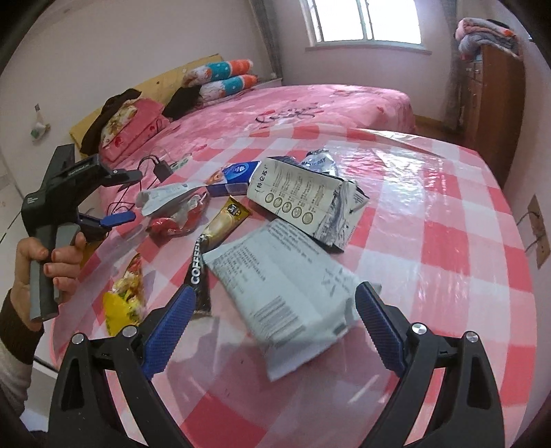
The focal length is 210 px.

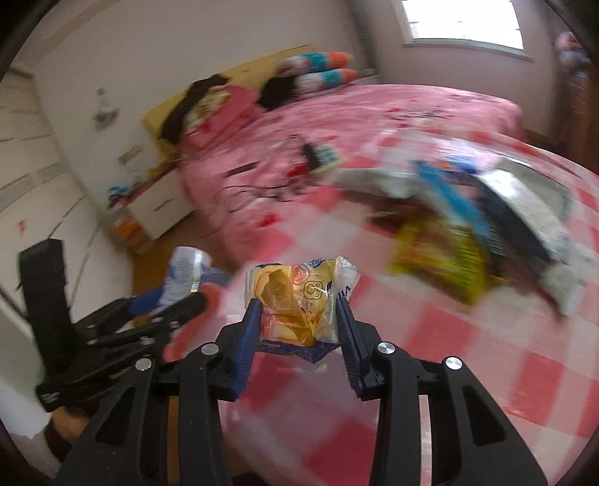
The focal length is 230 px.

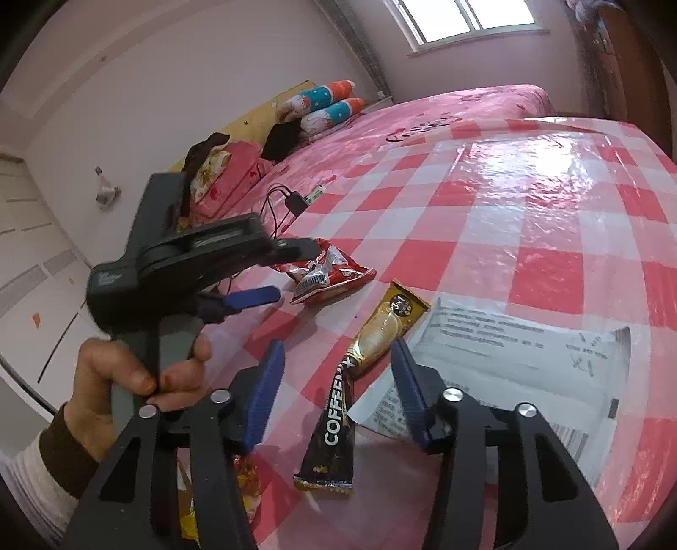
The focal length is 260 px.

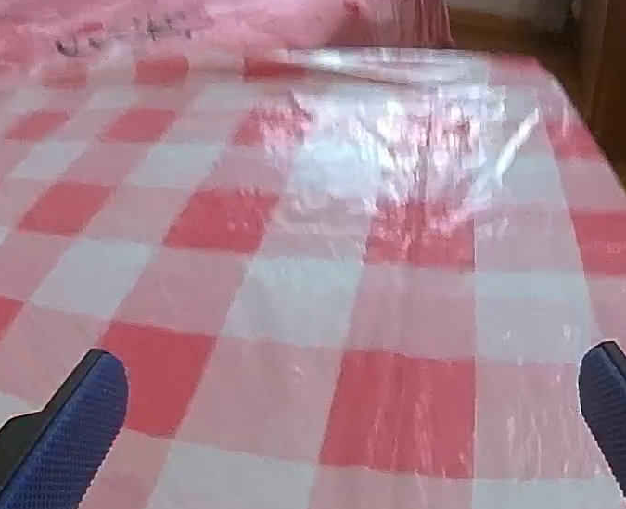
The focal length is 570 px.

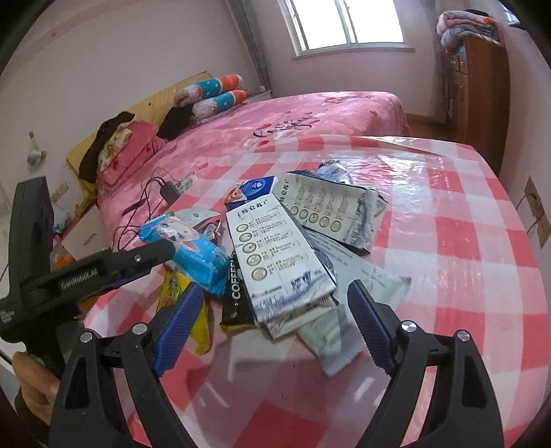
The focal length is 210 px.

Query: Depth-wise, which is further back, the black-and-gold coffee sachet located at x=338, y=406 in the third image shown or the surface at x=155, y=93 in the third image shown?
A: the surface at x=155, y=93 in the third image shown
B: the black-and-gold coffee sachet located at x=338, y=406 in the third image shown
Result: A
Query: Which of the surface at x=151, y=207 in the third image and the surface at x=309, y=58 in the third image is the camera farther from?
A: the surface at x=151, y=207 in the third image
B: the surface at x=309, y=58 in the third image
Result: B
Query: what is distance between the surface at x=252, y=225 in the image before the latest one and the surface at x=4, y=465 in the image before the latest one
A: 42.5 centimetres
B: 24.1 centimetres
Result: B
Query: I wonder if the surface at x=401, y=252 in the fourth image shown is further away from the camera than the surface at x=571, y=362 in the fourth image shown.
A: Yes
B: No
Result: A
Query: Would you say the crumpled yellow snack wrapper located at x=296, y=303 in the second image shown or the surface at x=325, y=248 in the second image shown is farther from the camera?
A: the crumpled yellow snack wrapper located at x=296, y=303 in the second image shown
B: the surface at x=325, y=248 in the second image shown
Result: B
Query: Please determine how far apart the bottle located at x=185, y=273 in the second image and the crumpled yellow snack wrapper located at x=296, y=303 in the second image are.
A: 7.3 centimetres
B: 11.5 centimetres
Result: B
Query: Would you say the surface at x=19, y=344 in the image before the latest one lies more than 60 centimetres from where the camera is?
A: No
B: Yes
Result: A
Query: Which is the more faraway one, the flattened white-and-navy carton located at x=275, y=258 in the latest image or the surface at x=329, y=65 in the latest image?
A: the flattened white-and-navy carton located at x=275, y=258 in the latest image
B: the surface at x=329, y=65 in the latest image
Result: B
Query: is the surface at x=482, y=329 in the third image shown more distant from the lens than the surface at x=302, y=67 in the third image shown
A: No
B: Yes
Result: A
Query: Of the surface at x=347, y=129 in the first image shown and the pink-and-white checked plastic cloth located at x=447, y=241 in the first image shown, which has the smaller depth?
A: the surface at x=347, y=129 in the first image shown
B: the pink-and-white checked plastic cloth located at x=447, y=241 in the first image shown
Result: B
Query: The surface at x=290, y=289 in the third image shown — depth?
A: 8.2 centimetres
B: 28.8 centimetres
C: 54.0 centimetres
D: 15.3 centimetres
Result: B
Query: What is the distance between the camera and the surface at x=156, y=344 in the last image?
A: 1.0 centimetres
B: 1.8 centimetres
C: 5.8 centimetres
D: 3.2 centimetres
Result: C
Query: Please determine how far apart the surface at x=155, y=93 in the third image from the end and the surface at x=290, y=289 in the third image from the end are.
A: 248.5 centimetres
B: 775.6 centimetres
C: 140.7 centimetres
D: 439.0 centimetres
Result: A
